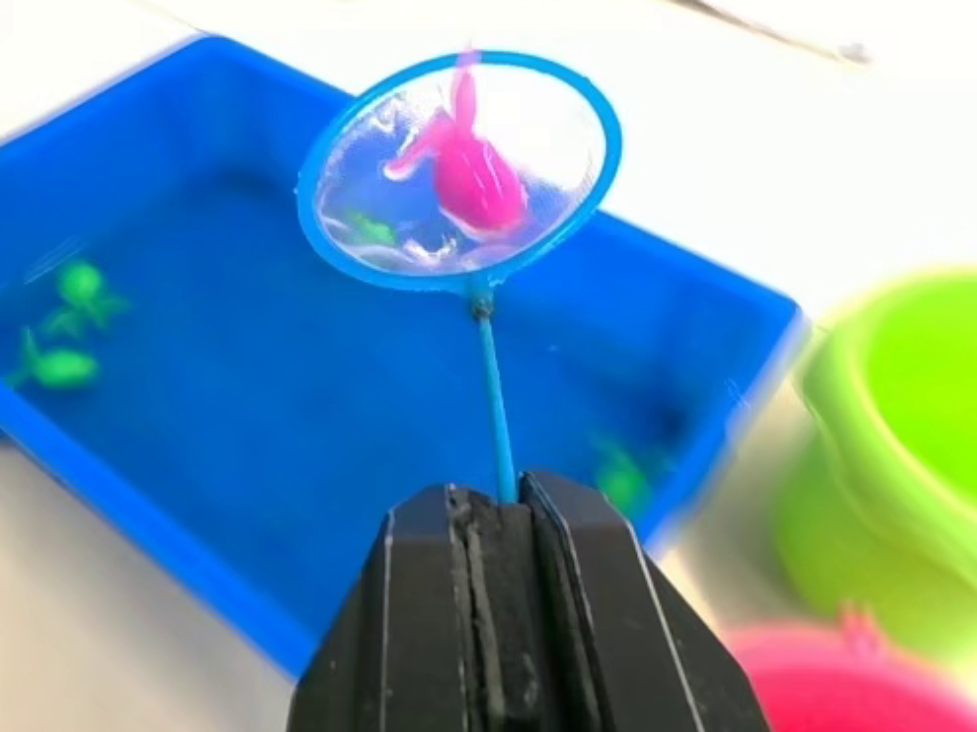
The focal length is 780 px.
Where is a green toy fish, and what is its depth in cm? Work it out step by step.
Position in the image: (85, 292)
Edge pixels: (45, 332), (103, 280)
Size in pixels = √((103 − 45)² + (332 − 280)²) = 78 px
True size ≈ 3.3 cm
Depth = focal length × true size / size in pixels = 780 × 3.3 / 78 = 33.0 cm
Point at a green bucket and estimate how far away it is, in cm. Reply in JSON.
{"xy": [932, 508], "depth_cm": 19.6}
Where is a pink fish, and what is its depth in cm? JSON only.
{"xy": [480, 188], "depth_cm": 18.4}
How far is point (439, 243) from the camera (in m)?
0.185
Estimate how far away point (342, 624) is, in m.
0.066
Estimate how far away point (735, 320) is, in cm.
26.9
